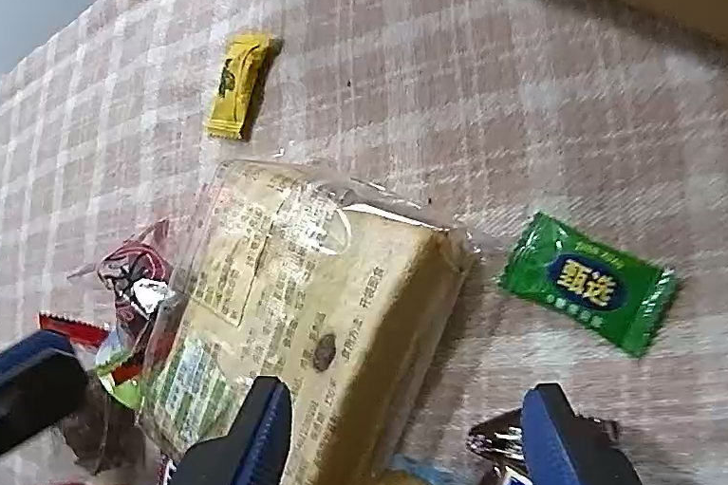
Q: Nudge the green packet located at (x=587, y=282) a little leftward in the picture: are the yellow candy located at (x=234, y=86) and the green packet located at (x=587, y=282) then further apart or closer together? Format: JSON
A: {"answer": "closer together"}
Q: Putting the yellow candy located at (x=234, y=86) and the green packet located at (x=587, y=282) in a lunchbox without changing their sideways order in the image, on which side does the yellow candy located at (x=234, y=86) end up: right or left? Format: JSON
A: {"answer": "left"}
